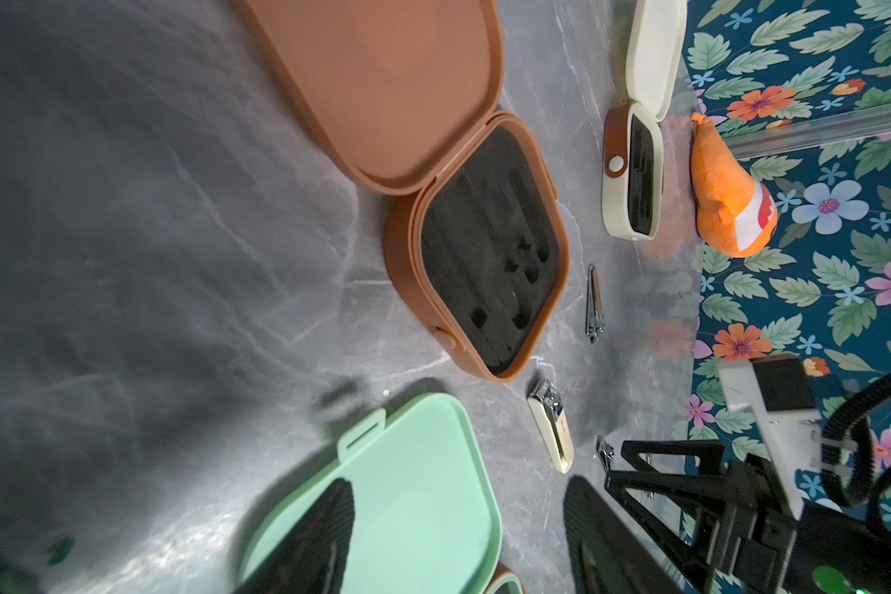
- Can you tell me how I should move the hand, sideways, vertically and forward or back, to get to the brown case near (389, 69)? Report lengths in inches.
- 1.1 in to the left, then 4.1 in up, then 3.0 in forward.
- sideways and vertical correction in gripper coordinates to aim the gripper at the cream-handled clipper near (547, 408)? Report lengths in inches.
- 2.1 in to the right, then 2.9 in down.
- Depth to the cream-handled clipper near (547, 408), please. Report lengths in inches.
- 8.9 in.
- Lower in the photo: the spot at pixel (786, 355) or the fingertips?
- The fingertips.
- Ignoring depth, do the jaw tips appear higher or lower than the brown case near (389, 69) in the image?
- Lower.
